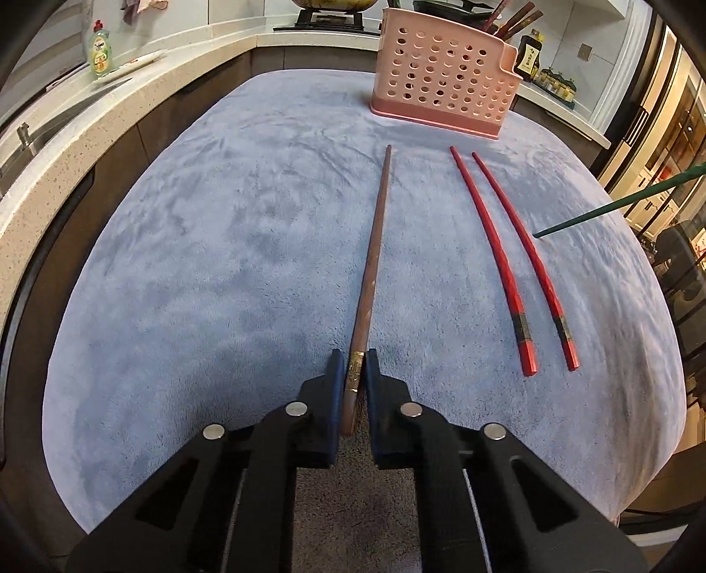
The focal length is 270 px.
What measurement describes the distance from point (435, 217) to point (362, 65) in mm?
660

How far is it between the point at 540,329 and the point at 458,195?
0.415 feet

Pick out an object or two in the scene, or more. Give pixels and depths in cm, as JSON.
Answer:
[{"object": "pink basket", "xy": [441, 84], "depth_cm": 24.4}]

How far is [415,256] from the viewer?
0.539ft

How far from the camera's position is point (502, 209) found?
20.7 centimetres

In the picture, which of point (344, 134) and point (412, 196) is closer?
point (412, 196)

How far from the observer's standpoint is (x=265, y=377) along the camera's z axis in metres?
0.116

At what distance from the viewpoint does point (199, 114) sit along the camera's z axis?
1.182ft

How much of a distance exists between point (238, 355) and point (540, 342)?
0.578ft

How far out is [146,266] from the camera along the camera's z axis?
0.137 meters

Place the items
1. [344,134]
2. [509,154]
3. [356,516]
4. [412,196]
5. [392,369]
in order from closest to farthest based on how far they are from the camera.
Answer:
[356,516], [392,369], [412,196], [344,134], [509,154]

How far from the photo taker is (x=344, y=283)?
0.148 meters

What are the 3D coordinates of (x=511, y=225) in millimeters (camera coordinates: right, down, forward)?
(133, -51, 197)

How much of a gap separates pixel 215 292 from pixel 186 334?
28 mm

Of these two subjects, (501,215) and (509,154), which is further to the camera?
(509,154)

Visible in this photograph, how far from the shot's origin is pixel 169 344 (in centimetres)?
11.6

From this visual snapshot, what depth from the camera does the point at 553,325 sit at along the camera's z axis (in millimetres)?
149

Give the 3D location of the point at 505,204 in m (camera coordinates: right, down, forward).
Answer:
(0.136, -0.073, 0.208)
